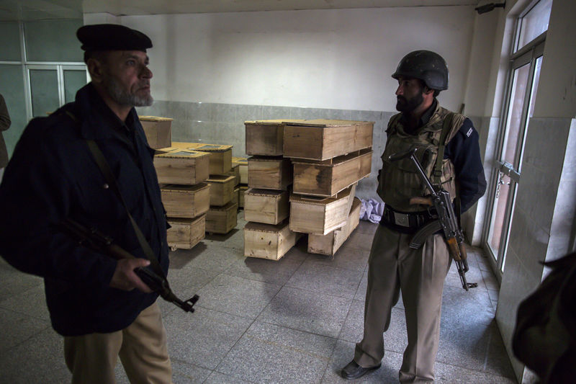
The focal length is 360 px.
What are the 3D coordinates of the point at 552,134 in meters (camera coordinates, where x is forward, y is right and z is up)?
(2.13, 1.56, 0.34)

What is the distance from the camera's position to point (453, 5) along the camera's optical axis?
5367 mm

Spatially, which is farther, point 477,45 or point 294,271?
point 477,45

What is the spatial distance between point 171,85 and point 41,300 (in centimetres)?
487

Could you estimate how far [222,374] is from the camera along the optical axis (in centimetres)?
228

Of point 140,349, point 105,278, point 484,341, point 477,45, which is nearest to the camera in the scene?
point 105,278

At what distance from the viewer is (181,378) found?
7.31 feet

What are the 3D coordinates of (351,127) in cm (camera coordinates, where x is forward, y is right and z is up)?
(396, 69, 70)

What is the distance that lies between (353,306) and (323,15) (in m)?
4.79

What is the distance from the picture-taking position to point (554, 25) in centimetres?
233

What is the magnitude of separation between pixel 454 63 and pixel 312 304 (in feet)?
14.5

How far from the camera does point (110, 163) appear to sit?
135cm

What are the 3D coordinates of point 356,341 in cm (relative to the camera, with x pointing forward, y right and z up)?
(270, 51, -111)

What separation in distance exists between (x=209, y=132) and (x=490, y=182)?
15.6 feet

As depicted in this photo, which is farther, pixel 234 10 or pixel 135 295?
pixel 234 10

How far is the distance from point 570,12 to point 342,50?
413 cm

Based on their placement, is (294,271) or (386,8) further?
(386,8)

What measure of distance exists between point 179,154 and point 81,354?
284cm

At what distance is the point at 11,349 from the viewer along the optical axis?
2.43 metres

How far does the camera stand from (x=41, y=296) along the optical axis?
3.13 metres

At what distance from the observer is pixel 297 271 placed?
152 inches

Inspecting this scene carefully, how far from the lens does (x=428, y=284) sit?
6.79 ft

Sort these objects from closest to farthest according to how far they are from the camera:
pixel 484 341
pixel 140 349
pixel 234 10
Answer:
pixel 140 349 → pixel 484 341 → pixel 234 10
